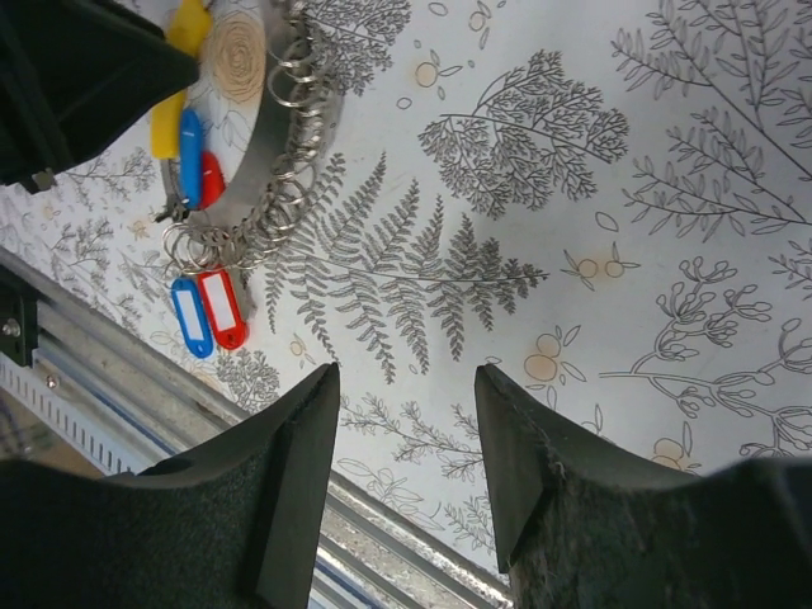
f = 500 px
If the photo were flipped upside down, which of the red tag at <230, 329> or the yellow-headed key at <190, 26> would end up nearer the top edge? The red tag
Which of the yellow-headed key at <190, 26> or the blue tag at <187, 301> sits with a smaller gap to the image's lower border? The blue tag
